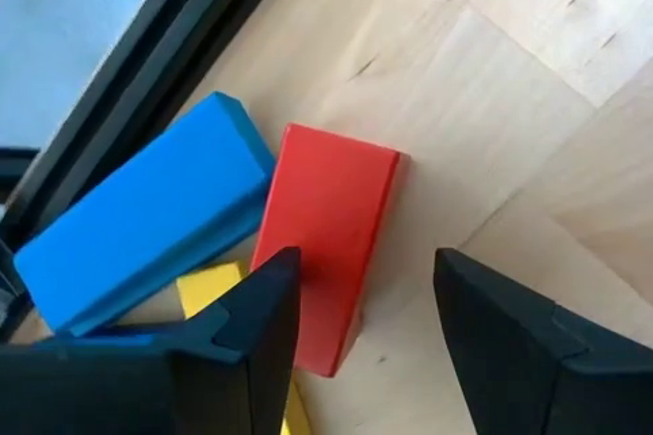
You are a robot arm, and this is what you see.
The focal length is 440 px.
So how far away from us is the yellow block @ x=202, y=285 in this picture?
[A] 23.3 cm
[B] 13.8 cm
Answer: [B]
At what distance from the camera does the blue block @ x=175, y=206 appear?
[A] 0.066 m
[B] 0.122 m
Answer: [B]
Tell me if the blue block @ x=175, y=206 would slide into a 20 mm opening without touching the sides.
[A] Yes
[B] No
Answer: [B]
